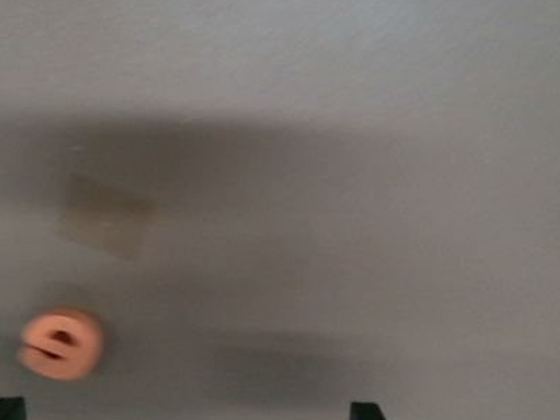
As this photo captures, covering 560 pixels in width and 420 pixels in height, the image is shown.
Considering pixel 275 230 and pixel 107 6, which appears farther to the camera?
pixel 275 230

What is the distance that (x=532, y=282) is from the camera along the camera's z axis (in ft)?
0.684

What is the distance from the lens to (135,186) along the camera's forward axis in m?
0.187

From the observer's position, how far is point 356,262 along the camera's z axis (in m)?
0.200

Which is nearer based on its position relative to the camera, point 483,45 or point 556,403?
point 483,45

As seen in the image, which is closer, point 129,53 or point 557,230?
point 129,53

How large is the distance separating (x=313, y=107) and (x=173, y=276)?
0.076 metres

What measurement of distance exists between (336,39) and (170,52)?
54mm

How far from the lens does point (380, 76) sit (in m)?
0.186

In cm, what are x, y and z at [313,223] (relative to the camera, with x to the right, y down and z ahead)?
(1.1, 0.5, 19.6)

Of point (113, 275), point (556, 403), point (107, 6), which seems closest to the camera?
point (107, 6)

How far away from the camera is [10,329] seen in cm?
19.4

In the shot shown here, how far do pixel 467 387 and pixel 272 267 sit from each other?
90 millimetres

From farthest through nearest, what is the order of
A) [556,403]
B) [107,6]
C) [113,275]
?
[556,403] → [113,275] → [107,6]

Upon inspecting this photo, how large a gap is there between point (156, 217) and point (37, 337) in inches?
2.35

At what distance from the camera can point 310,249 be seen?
0.649 ft

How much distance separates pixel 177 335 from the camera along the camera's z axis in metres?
0.201

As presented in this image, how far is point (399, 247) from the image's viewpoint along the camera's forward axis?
20.1cm

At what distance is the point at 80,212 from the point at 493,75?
0.482ft

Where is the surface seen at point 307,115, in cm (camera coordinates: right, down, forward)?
(0.9, -3.2, 18.7)

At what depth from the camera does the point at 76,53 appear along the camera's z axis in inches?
6.88

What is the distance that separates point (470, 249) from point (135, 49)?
13.5cm

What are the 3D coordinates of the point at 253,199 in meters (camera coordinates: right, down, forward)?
(-0.009, -0.004, 0.192)
